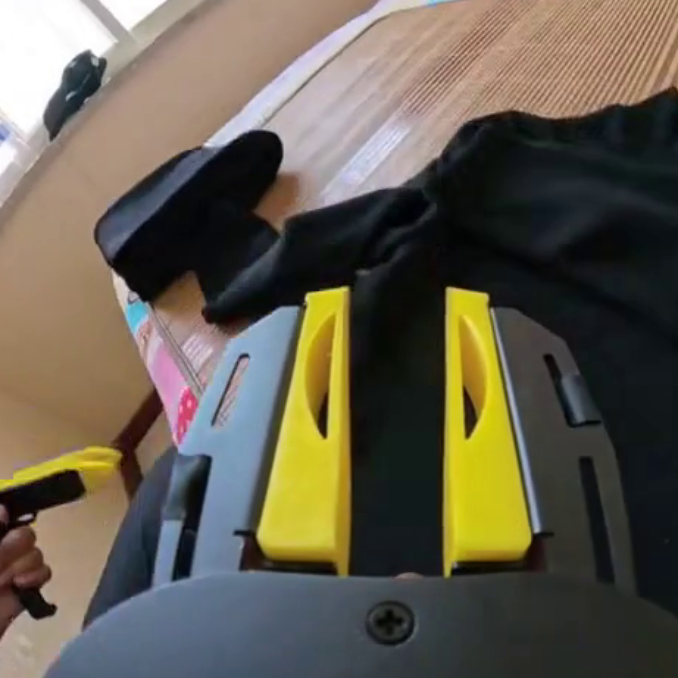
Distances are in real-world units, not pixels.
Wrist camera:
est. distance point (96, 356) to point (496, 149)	1445mm
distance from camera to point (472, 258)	289mm
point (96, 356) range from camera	1333mm
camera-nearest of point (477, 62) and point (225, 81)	point (477, 62)
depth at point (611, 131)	256mm
